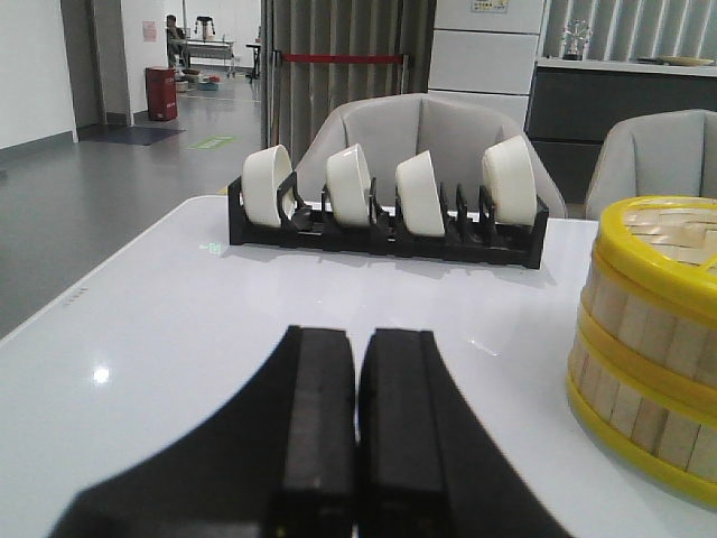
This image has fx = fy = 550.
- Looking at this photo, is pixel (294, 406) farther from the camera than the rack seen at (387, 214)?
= No.
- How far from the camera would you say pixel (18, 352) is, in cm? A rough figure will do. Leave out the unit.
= 47
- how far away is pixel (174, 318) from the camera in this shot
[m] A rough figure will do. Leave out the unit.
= 0.54
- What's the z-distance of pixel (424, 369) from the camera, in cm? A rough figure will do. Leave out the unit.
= 10
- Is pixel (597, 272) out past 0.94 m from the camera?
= No.
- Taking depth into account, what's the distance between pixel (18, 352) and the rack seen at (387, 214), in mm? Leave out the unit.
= 478
